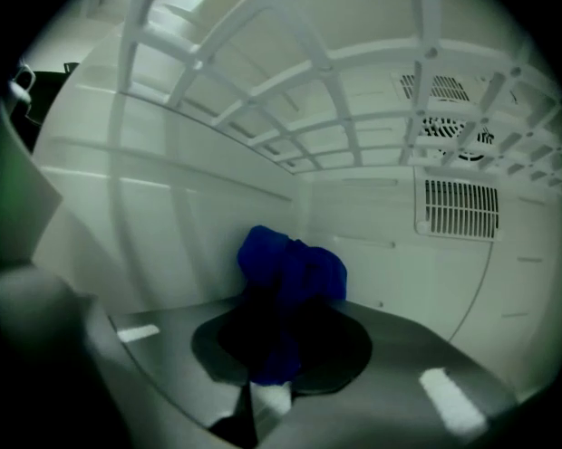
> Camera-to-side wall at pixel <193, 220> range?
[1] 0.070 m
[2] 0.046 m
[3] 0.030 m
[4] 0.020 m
[1] 0.070 m
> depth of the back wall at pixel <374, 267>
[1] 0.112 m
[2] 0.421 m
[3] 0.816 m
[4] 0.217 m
[1] 0.112 m
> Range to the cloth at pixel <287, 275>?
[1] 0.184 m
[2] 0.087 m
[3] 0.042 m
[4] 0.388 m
[2] 0.087 m
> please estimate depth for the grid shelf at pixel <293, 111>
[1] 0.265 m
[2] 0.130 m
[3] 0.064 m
[2] 0.130 m
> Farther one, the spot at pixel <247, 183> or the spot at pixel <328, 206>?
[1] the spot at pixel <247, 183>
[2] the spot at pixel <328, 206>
[2] the spot at pixel <328, 206>
